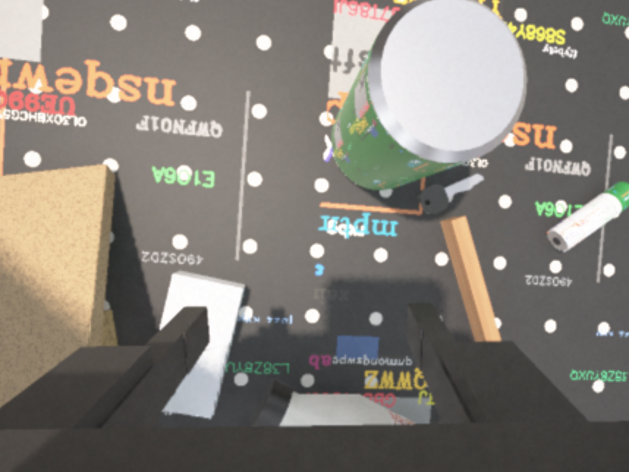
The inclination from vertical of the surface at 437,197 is 89 degrees.
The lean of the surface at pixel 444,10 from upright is 90 degrees.
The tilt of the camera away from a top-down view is 5 degrees.
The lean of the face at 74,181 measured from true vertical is 59 degrees.
